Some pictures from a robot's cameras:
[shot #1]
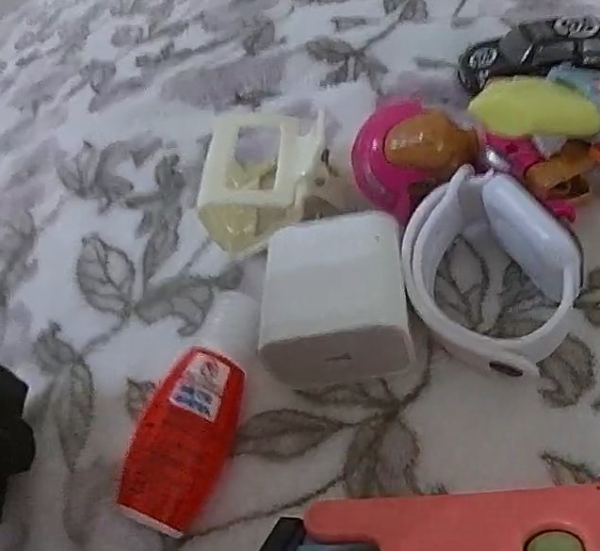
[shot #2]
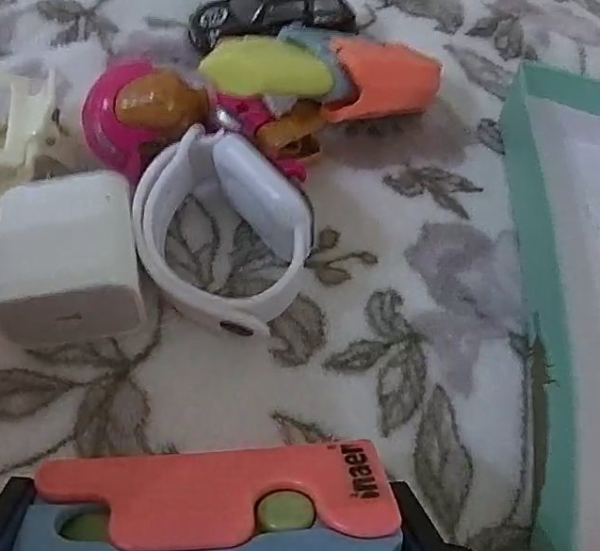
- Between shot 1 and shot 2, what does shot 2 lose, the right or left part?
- left
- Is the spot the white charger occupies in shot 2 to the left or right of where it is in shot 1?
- left
